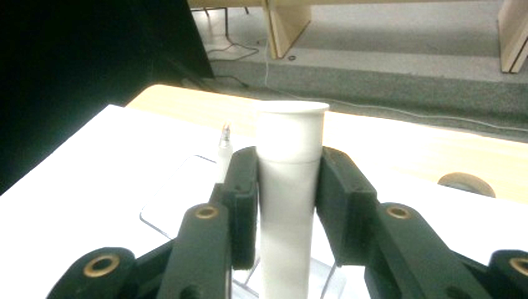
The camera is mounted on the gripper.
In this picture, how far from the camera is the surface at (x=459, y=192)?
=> 25.5 cm.
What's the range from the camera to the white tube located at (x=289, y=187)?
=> 8.2 cm.
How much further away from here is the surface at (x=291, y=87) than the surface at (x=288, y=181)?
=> 147.5 cm.
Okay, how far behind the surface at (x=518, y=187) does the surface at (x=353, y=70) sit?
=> 127.9 cm.
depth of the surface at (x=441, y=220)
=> 24.1 cm.
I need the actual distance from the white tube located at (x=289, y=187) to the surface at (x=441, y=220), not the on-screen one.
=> 22.6 cm.
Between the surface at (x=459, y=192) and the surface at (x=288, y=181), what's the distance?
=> 25.1 cm.
